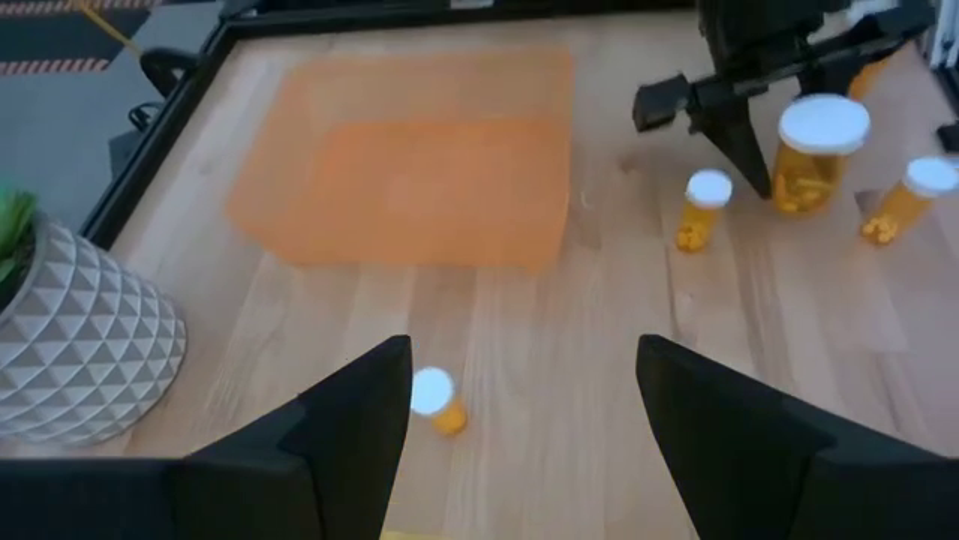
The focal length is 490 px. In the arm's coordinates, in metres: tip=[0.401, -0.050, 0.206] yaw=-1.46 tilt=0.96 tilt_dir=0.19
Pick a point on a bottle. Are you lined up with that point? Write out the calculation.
Bottle: at (824, 122)
Where the gripper would land, going straight down: (544, 510)
Offset right in the picture: about 0.182 m
Offset up in the picture: about 0.189 m
Picture right, in the arm's axes = (cos(yaw), sin(yaw)) = (cos(-1.46), sin(-1.46)) = (0.111, -0.994)
Picture up, in the arm's axes = (-sin(yaw), cos(yaw)) = (0.994, 0.111)
Move = offset right * picture right + offset up * picture up = 0.182 * (0.111, -0.994) + 0.189 * (0.994, 0.111) = (0.208, -0.160) m
Target = tip + move = (0.401, -0.050) + (0.208, -0.160) = (0.609, -0.210) m
Length of the move = sqrt(0.208^2 + (-0.160)^2) = 0.262 m
Lined up (within 0.02 m)? 0.262 >= 0.02, so no
